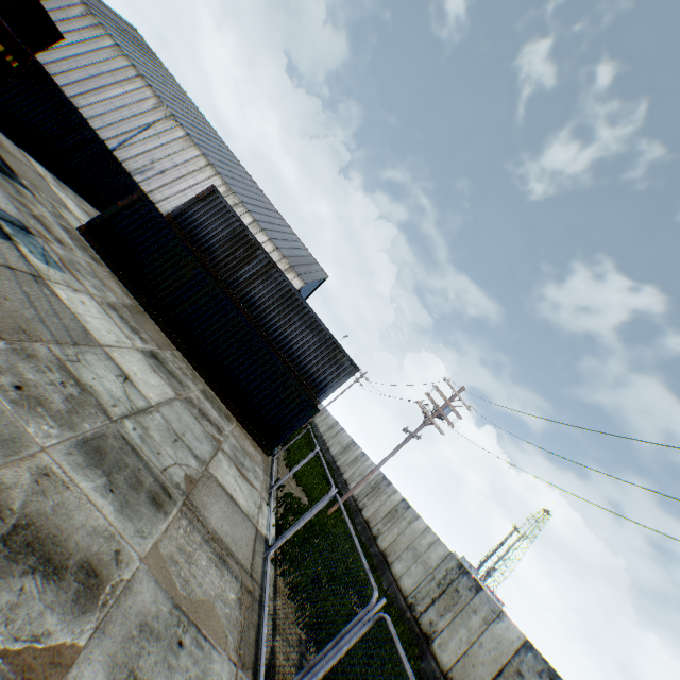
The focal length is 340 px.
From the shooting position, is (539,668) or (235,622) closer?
(235,622)

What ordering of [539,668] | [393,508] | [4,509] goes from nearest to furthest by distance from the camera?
[4,509] < [539,668] < [393,508]

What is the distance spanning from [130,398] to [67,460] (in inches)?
119

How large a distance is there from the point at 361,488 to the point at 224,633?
2277 centimetres

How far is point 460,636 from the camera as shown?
40.0 ft

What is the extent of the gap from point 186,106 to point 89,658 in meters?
61.4

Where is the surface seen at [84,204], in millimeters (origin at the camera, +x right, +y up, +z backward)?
(-14385, 7626, -19141)

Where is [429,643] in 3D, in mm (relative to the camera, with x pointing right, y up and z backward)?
(3363, -11361, -12734)

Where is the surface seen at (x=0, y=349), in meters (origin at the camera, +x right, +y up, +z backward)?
(-5.09, -0.14, -5.10)

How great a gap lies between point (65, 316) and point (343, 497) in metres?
14.2

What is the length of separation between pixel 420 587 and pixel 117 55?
5984 centimetres

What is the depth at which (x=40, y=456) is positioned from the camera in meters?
4.36

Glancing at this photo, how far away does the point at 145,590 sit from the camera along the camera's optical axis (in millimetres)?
4297

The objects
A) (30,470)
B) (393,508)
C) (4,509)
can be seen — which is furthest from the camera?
(393,508)

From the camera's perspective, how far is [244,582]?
6.38 metres

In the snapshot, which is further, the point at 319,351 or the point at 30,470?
the point at 319,351

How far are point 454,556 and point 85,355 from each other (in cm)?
1627

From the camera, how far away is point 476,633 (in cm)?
1192

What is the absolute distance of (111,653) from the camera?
11.2 feet

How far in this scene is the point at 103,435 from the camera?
580 cm

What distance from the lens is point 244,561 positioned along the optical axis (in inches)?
273

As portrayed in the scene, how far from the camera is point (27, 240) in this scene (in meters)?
8.75

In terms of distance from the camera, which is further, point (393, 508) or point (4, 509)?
point (393, 508)
